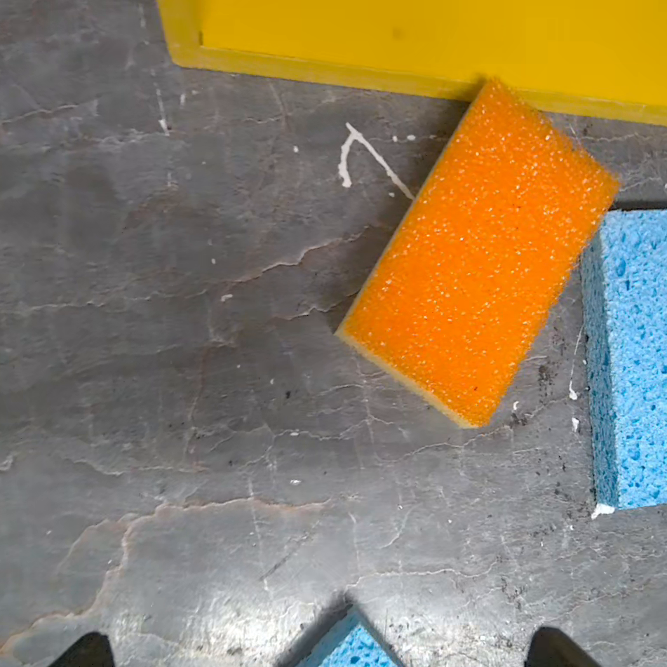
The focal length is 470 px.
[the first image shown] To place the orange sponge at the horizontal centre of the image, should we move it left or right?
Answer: Left
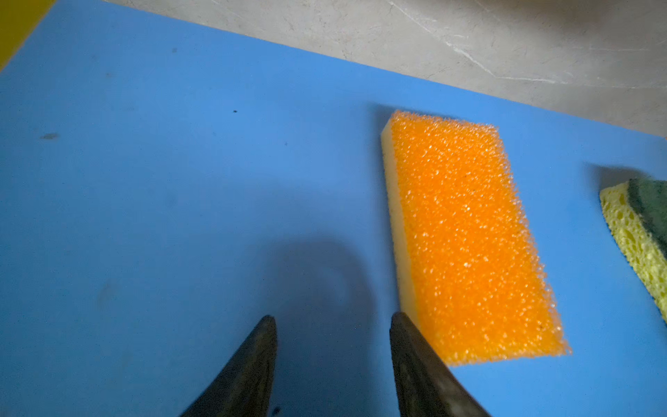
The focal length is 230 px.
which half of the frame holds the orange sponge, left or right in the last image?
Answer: Right
